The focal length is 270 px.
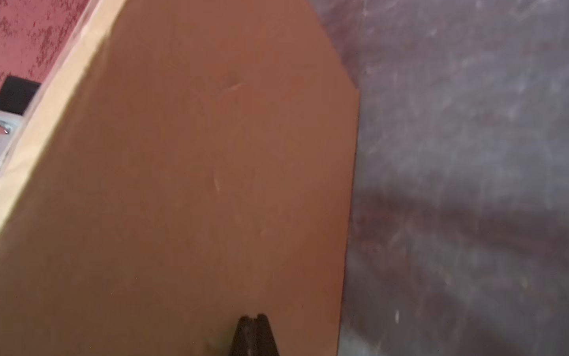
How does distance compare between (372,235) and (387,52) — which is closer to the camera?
(372,235)

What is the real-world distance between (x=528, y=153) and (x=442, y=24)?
10.4 centimetres

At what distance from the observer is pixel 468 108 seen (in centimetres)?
16.9

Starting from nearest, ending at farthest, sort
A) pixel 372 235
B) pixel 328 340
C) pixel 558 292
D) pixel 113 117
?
pixel 113 117 < pixel 558 292 < pixel 328 340 < pixel 372 235

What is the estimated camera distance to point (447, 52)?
0.191 meters

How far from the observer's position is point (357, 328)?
15.6cm

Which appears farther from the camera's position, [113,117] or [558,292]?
[558,292]

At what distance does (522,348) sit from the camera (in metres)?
0.121

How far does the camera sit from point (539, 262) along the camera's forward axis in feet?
0.419

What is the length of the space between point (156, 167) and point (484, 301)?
14.8 cm

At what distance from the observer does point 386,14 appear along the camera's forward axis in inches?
9.34

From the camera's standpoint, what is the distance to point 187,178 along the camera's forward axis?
0.078 metres

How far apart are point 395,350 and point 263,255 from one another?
0.293ft

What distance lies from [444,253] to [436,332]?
3.5cm

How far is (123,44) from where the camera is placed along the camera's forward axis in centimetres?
6.4

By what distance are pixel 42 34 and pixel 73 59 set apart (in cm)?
53.3

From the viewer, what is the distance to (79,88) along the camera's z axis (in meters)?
0.055

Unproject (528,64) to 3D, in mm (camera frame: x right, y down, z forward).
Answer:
(127, -56, 161)

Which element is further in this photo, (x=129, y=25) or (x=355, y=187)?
(x=355, y=187)

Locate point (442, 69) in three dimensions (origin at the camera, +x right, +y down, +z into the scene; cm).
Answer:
(10.0, -6.6, 18.8)

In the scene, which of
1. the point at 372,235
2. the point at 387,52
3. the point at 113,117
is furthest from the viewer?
the point at 387,52

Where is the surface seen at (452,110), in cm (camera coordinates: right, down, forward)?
(9.8, -3.8, 17.4)

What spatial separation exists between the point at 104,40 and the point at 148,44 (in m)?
0.011
